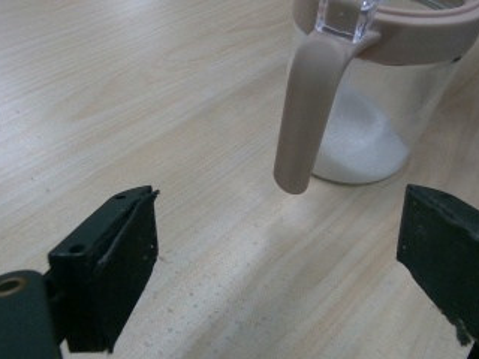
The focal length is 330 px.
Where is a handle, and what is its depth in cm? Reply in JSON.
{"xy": [324, 56], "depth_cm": 10.7}
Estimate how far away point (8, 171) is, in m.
0.182
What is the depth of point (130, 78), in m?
0.243
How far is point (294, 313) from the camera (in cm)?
13.8
